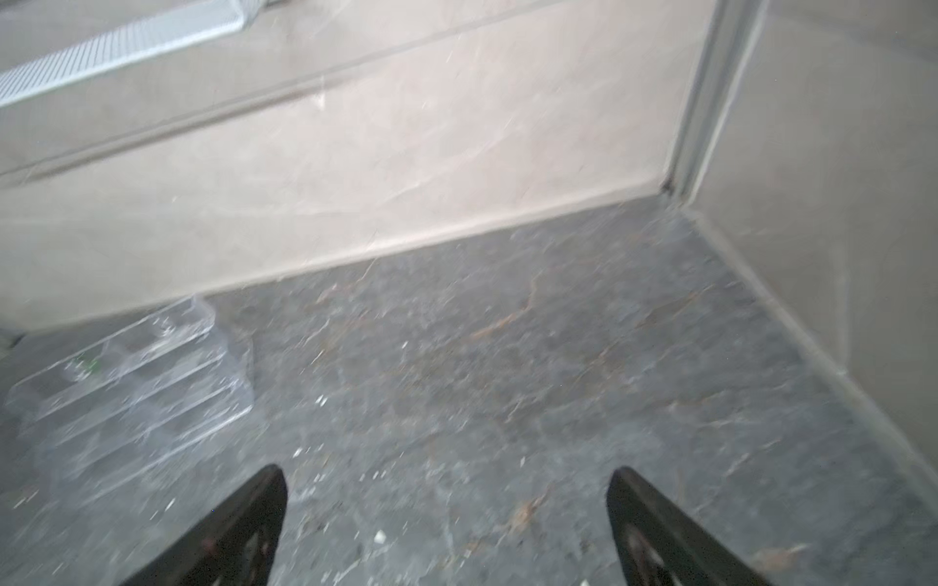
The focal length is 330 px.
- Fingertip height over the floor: 22 centimetres
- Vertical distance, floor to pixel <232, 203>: 11 centimetres
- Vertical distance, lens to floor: 32 centimetres
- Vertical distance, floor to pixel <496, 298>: 0 centimetres
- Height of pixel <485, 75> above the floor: 18 centimetres
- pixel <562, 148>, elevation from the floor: 7 centimetres
